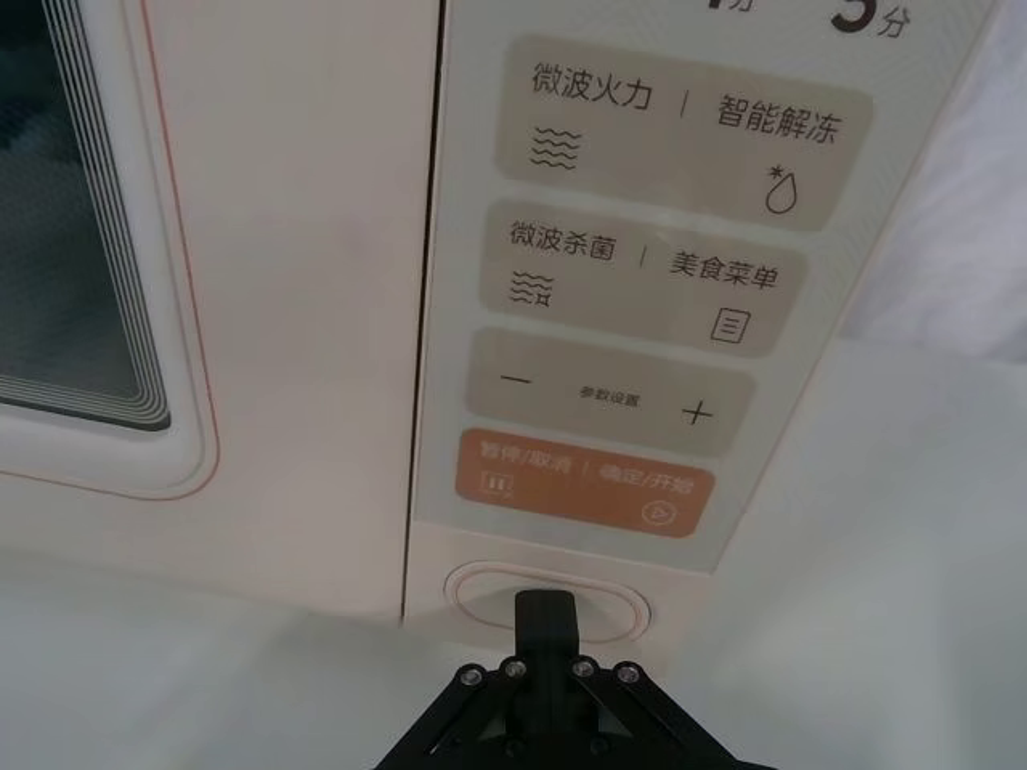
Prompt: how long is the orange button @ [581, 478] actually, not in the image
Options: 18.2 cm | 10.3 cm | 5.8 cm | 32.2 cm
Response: 5.8 cm

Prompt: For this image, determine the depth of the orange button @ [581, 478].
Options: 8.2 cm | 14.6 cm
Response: 14.6 cm

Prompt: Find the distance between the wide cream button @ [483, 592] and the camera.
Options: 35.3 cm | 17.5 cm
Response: 17.5 cm

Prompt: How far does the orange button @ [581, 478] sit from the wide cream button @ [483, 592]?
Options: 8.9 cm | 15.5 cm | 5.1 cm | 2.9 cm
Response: 5.1 cm

